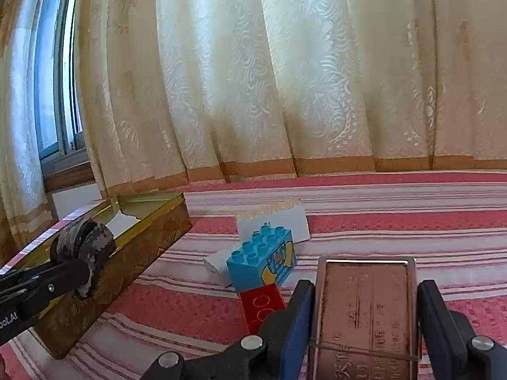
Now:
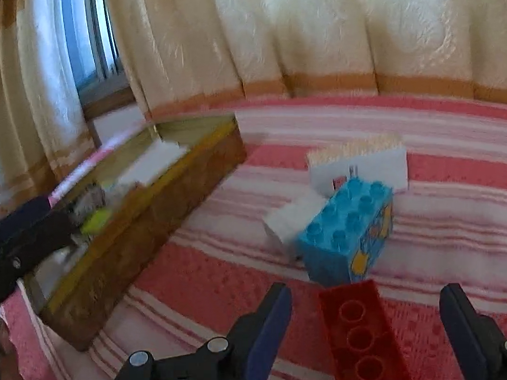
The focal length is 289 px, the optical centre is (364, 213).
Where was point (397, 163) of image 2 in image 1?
[299, 217]
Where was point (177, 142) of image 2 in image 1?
[133, 215]
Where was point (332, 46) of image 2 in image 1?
[258, 136]
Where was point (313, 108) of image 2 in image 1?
[244, 190]
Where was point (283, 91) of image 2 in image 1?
[220, 177]
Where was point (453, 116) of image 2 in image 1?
[355, 186]
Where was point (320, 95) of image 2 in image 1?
[250, 180]
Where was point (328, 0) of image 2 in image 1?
[254, 97]
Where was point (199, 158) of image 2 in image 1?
[157, 220]
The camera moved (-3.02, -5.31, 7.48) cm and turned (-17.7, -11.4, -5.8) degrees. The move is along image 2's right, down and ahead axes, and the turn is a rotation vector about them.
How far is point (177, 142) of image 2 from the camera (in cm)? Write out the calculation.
Match in image 1: (133, 215)
Lens distortion: too large to triangulate
Depth: about 34.5 cm
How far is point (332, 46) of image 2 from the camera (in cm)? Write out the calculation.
Match in image 1: (258, 136)
Lens distortion: too large to triangulate
Depth: about 38.6 cm
